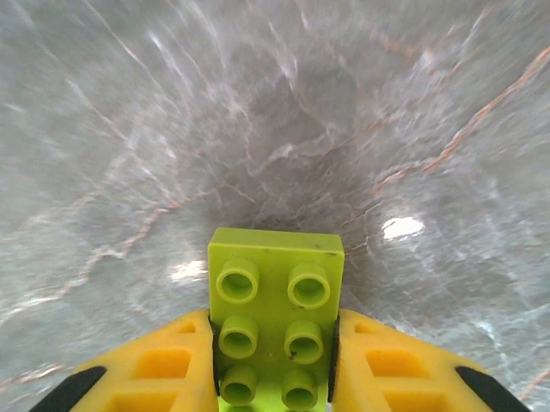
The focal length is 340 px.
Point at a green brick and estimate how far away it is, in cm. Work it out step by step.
Location: (273, 330)
Opposite edges: (210, 320), (335, 320)
Span in the image = 335 - 210 = 125 px
Real span ~ 3.1 cm
Distance = focal length * real span / span in the image = 340 * 3.1 / 125 = 8.4 cm
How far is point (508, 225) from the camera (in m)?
0.10
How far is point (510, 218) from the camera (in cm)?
9.6
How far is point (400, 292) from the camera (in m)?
0.10
